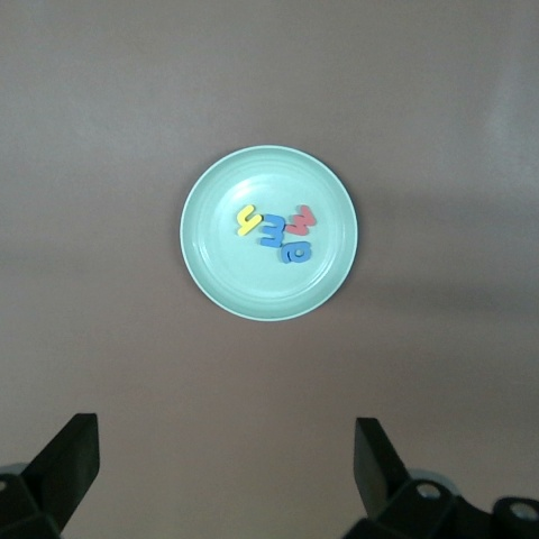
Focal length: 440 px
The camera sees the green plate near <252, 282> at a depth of 53 centimeters.
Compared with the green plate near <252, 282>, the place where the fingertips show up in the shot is lower.
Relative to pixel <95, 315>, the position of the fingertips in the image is lower.
